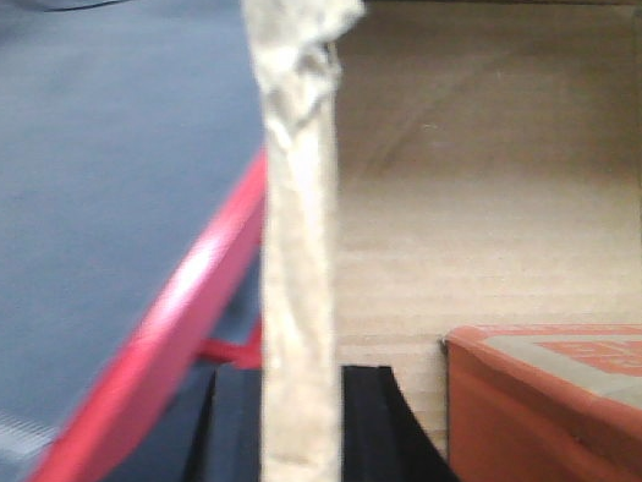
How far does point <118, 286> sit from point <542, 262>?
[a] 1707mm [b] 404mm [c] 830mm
[b]
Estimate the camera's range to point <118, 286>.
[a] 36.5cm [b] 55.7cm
[b]
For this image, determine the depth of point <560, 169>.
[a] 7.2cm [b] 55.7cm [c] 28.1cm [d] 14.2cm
[c]
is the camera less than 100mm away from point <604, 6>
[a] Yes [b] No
[b]
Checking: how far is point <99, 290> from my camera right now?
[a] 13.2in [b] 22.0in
[b]
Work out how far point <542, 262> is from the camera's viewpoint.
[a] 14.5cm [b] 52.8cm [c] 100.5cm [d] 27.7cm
[d]
